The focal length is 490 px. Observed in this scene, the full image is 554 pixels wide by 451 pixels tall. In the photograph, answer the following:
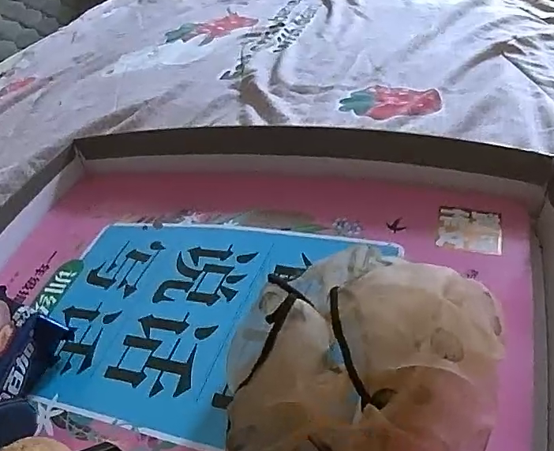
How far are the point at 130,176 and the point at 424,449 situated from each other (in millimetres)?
257

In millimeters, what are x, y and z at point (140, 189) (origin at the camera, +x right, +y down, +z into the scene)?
(-84, -25, 294)

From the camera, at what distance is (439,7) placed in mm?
521

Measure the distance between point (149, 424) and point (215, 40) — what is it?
0.438 meters

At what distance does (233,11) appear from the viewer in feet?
1.945

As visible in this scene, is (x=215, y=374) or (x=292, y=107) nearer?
(x=215, y=374)

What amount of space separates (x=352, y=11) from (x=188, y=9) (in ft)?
0.841

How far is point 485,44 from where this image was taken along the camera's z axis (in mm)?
414

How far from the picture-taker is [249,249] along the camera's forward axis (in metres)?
0.228

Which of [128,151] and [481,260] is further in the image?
[128,151]

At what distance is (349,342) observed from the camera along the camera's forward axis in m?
0.123

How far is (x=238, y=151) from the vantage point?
28.2 cm

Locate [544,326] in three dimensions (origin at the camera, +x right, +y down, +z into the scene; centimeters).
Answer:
(10.2, 3.5, 16.3)

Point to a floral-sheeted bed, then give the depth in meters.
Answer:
(442, 37), 0.438 meters

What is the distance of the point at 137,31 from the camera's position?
0.611 metres

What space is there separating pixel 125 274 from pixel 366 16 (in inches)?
16.26

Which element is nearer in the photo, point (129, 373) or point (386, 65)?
point (129, 373)

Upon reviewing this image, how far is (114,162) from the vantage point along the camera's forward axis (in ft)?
1.036
